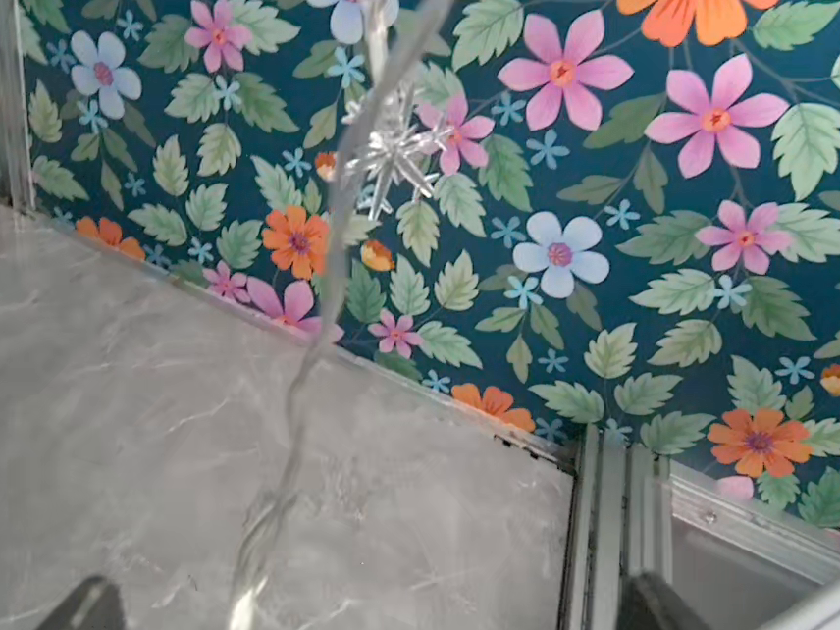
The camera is 0.51 m above the table.
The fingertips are 0.42 m off the table.
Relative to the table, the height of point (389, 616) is 0.00 m.
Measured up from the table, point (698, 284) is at 0.21 m.
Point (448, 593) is 0.00 m above the table.
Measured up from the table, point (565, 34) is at 0.37 m.
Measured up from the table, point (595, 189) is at 0.26 m.
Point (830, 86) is 0.40 m above the table.
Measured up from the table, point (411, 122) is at 0.25 m.
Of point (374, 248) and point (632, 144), point (632, 144) is higher.
